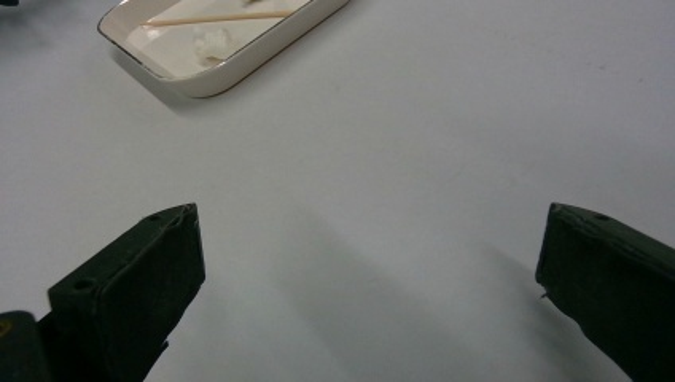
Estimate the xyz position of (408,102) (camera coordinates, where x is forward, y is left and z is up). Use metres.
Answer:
(0.159, -0.033, 0.041)

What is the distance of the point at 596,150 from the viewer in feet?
0.409

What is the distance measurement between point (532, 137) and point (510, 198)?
0.031 m

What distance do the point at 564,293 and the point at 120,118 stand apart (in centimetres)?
22.6

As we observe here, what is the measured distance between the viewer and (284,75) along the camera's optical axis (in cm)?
19.1

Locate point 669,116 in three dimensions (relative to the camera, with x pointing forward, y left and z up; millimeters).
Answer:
(127, -123, 28)

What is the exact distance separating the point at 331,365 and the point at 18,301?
134mm

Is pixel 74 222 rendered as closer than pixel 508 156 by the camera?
No

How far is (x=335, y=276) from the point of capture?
0.118 m

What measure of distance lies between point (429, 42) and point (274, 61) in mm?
87

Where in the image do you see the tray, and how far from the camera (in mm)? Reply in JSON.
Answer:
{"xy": [239, 67], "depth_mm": 186}

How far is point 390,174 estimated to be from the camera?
13.8 centimetres

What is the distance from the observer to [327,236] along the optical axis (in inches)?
5.02

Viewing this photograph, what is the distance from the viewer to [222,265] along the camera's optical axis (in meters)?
0.130

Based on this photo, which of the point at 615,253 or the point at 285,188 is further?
the point at 285,188

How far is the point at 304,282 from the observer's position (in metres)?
0.119

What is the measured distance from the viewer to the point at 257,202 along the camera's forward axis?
5.64 inches
